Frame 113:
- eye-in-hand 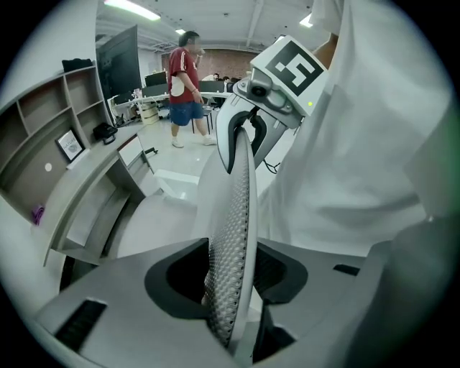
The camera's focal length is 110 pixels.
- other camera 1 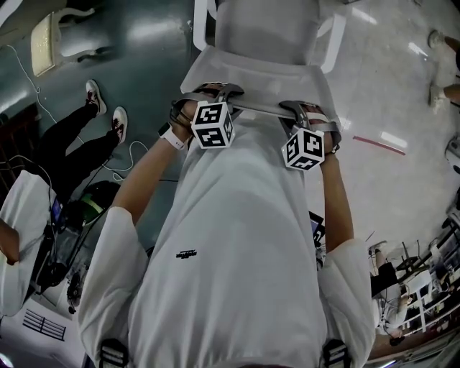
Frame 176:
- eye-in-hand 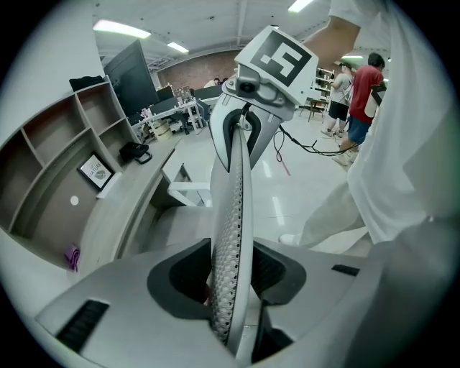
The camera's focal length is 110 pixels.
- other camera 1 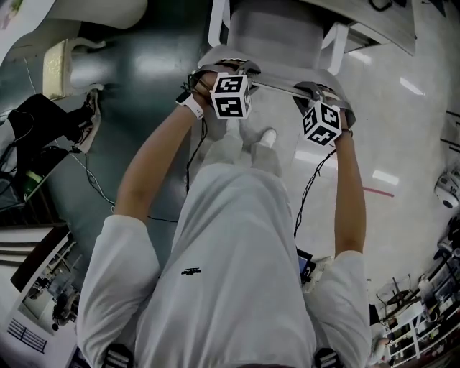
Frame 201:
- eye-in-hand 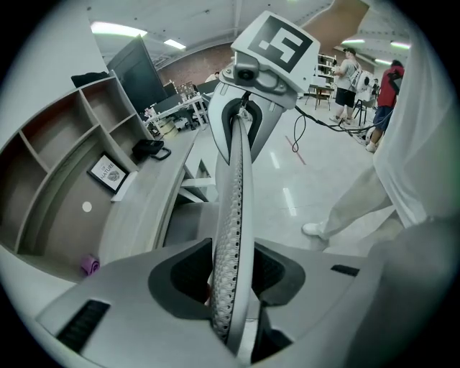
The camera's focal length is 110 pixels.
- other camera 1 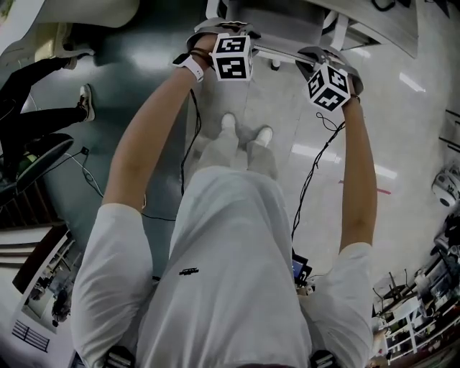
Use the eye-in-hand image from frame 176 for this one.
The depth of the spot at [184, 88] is 2.0 m.
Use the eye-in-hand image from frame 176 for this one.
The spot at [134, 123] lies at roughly 2.4 m from the camera.
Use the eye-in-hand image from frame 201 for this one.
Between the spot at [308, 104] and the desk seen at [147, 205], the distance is 4.4 m.
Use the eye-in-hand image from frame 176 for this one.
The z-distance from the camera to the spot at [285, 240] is 0.7 m.
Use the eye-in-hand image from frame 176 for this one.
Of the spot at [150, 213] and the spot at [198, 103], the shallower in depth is the spot at [150, 213].
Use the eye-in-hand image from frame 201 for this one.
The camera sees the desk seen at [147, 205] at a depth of 0.3 m.
